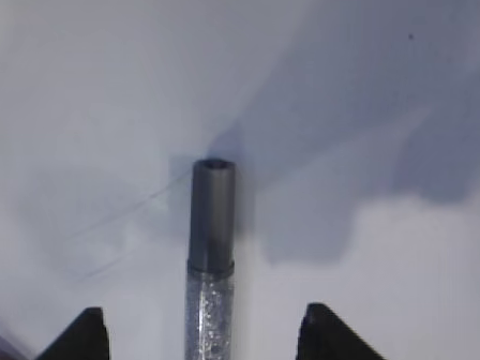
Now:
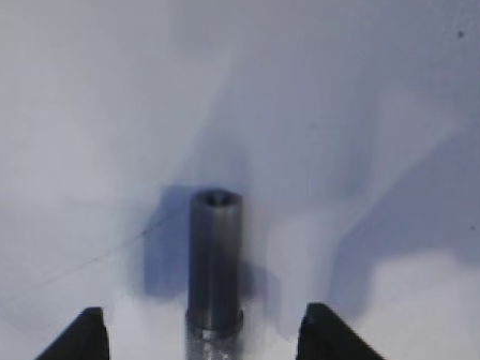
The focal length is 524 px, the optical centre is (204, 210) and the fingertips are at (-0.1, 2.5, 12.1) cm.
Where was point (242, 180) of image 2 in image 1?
[238, 150]
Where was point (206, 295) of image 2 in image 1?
[204, 241]
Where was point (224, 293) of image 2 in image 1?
[219, 241]
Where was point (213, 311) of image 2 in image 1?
[209, 255]
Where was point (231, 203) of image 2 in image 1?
[227, 167]
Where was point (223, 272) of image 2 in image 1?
[218, 223]
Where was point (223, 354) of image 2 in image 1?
[216, 293]
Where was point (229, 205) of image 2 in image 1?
[225, 168]
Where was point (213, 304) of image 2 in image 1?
[209, 250]
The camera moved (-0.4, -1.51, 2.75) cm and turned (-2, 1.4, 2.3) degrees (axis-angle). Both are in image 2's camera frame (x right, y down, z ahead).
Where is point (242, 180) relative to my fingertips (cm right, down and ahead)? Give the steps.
Match in image 1: (238, 150)
Lens distortion: small
Corrected for the turn = (238, 150) rotated by (2, -1.4, -2.3) degrees = (222, 130)
Shift in y = 130 - 180 = -50 px
Pixels from centre = 130 - 210 = -80 px
Depth = (focal length * move down - pixels from centre * move ahead) / shift = (524 * (-1.51) - (-80) * 2.75) / (-50) = (-791.24 - (-220)) / (-50) = -571.24 / (-50) = 11.4 cm
Right of the camera = (x - centre x) * depth / focal length = (242 - 204) * 11.4 / 524 = 0.8 cm
Down from the camera = (y - centre y) * depth / focal length = (180 - 210) * 11.4 / 524 = -0.7 cm
Offset = (right, down, depth) - fingertips = (0.8, -0.7, 11.4) - (-0.1, 2.5, 12.1) = (0.9, -3.2, -0.7) cm
Between the fingers? no
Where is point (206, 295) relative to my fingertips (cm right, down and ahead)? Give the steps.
Match in image 1: (204, 241)
Lens distortion: small
Corrected for the turn = (204, 241) rotated by (2, -1.4, -2.3) degrees = (192, 223)
Shift in y = 223 - 295 = -72 px
Pixels from centre = 223 - 210 = 13 px
Depth = (focal length * move down - pixels from centre * move ahead) / shift = (524 * (-1.51) - 13 * 2.75) / (-72) = (-791.24 - 35.75) / (-72) = -826.99 / (-72) = 11.5 cm
Right of the camera = (x - centre x) * depth / focal length = (206 - 204) * 11.5 / 524 = 0.0 cm
Down from the camera = (y - centre y) * depth / focal length = (295 - 210) * 11.5 / 524 = 1.9 cm
Offset = (right, down, depth) - fingertips = (0.0, 1.9, 11.5) - (-0.1, 2.5, 12.1) = (0.1, -0.6, -0.6) cm
Between the fingers? yes
